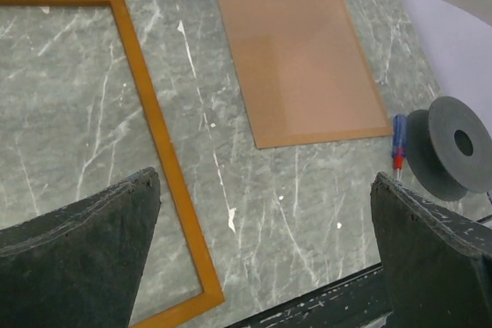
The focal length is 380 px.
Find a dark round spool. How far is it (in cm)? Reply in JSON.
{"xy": [451, 154], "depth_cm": 69.0}
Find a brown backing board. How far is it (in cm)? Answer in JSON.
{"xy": [308, 90], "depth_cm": 66.0}
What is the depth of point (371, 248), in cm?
59.6
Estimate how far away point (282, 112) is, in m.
0.610
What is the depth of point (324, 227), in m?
0.568
